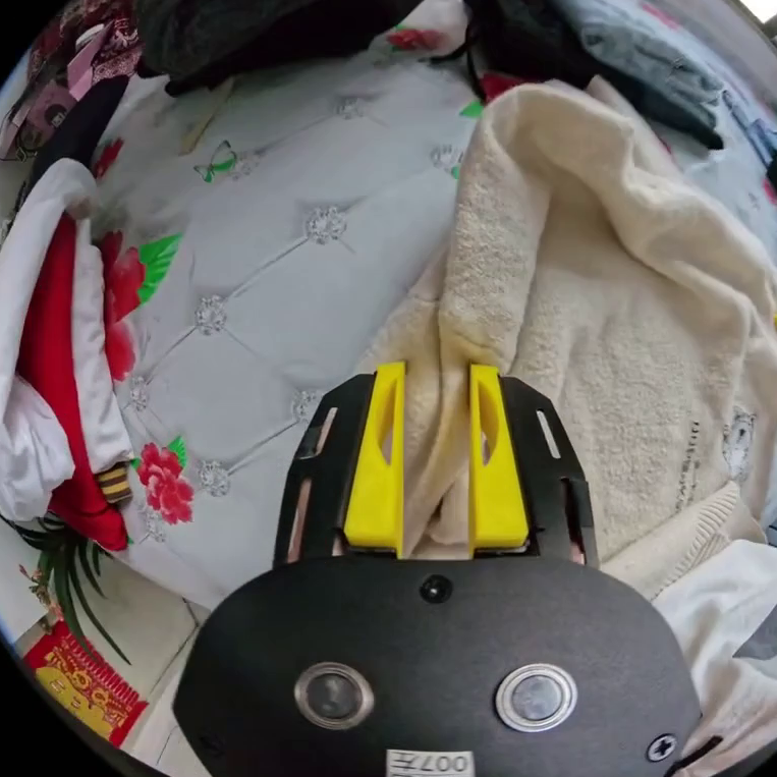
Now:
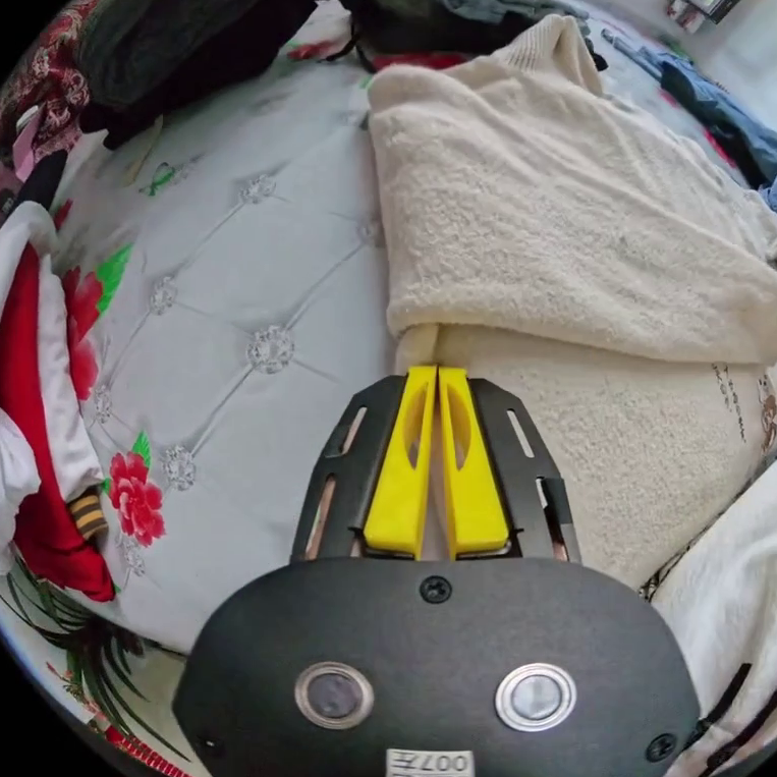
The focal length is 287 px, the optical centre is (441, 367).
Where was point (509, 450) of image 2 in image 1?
moved
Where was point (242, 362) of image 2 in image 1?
[287, 414]
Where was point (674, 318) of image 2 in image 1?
[673, 471]
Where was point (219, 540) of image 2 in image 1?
[239, 539]
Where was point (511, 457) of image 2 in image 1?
moved
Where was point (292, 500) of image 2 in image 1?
hidden
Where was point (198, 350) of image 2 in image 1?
[244, 387]
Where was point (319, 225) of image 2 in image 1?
[383, 297]
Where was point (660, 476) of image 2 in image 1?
hidden
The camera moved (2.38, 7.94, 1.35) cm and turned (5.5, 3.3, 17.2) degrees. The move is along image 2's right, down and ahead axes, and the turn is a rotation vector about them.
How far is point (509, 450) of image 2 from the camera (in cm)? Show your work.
Match in image 1: it moved, so can't triangulate
Depth by eye: about 8.2 cm
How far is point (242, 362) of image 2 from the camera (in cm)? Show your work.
Match in image 1: (287, 414)
Lens distortion: too large to triangulate
Depth by eye: about 14.7 cm
